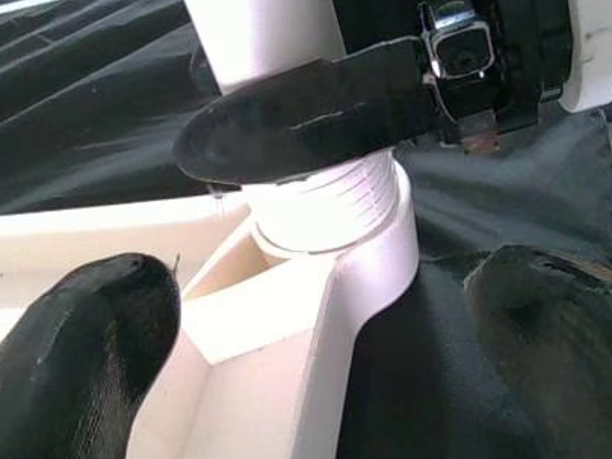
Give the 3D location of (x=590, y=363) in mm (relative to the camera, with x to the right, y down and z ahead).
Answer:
(32, 15, 69)

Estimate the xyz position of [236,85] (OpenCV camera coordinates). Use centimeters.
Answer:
(-1.8, -3.8, 16.3)

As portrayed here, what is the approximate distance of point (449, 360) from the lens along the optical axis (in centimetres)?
19.8

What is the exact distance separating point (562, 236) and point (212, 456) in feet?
0.47

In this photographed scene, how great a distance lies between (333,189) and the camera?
0.581ft

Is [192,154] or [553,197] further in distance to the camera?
[553,197]

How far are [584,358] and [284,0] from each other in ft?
0.36

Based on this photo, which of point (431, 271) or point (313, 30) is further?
point (431, 271)

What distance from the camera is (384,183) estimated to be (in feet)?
0.62

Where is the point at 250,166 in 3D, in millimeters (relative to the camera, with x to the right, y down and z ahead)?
(-14, -16, 156)

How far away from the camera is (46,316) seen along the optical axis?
72mm

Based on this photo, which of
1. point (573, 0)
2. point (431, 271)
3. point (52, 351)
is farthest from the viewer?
point (431, 271)

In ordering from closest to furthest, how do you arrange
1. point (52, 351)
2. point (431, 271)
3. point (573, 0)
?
point (52, 351)
point (573, 0)
point (431, 271)

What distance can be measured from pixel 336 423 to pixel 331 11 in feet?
0.39

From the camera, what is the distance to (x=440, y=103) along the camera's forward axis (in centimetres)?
14.2

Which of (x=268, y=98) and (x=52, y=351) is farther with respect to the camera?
(x=268, y=98)

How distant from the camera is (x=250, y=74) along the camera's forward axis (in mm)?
159

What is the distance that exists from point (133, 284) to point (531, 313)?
0.05 m

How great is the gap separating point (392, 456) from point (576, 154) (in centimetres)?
14.8

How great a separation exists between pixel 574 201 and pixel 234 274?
13.0 centimetres

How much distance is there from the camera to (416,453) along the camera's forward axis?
7.02 inches

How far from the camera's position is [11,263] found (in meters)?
0.30

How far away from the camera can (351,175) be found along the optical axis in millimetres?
175
